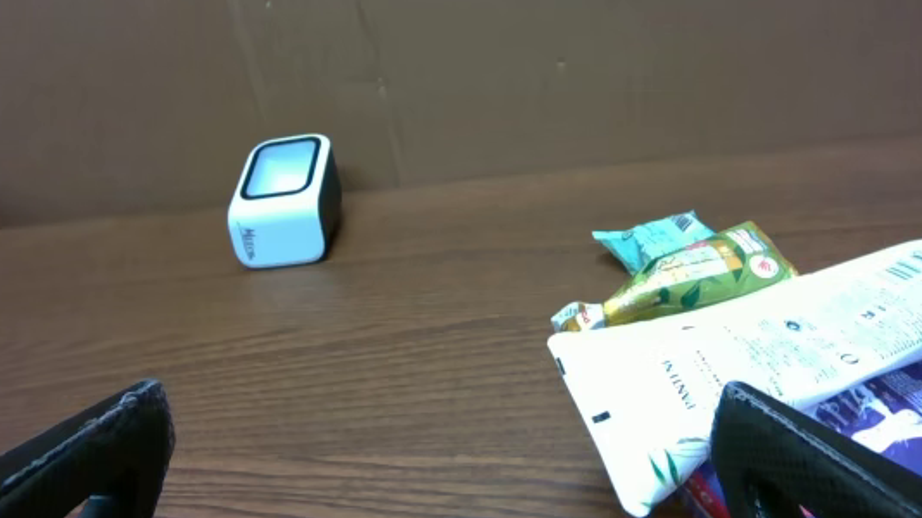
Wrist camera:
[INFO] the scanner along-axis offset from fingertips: 391 mm
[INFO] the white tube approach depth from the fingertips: 121 mm
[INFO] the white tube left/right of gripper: right
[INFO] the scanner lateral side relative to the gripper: left
